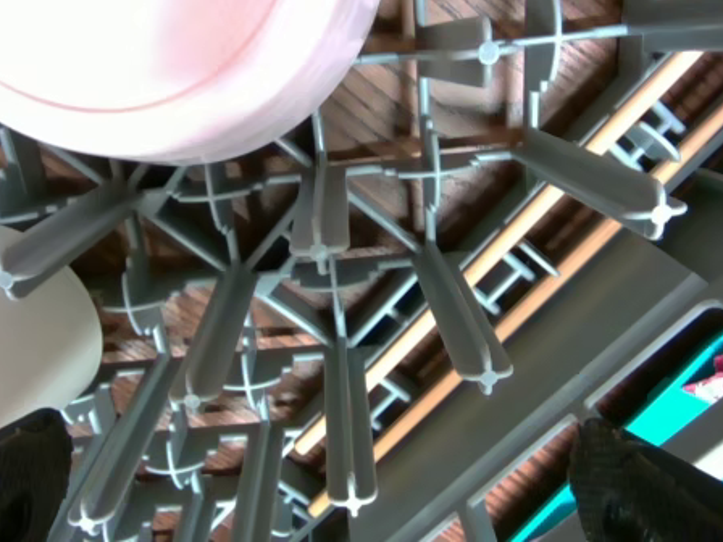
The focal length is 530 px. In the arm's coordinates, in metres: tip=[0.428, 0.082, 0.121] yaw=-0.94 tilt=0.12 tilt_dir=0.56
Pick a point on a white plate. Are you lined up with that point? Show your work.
White plate: at (154, 60)
Where the gripper would land: (318, 263)
Error right in the picture ≈ -0.032 m
Error up in the picture ≈ 0.064 m
Picture right, in the arm's axes = (cos(yaw), sin(yaw)) = (cos(-0.94), sin(-0.94)) = (0.590, -0.808)
Picture up, in the arm's axes = (-sin(yaw), cos(yaw)) = (0.808, 0.590)
Move = error right × picture right + error up × picture up = -0.032 × (0.590, -0.808) + 0.064 × (0.808, 0.590) = (0.033, 0.064) m
Goal = tip + move = (0.428, 0.082) + (0.033, 0.064) = (0.461, 0.146) m
Distance to move = √(0.033² + 0.064²) = 0.072 m
Lined up (within 0.02 m)? 0.072 ≥ 0.02, so no
